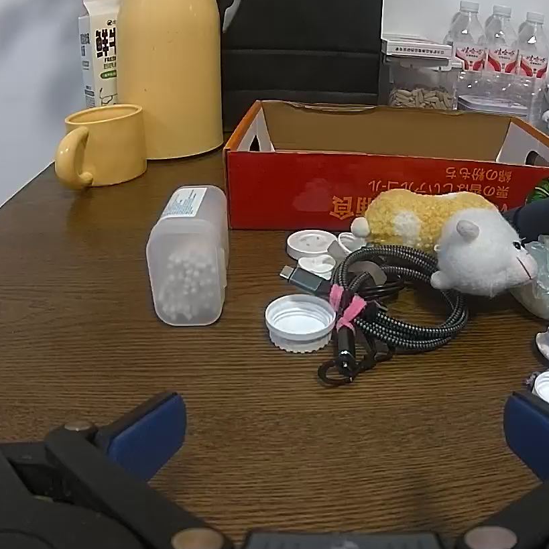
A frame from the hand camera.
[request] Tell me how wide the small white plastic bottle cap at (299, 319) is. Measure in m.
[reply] 0.039
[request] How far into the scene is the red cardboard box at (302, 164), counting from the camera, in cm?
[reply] 39.4
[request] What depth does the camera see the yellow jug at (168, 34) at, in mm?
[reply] 521
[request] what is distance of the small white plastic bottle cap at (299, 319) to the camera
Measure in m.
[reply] 0.289
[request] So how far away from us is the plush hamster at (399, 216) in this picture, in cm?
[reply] 35.2
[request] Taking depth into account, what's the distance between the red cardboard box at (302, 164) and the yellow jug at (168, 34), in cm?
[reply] 29.3
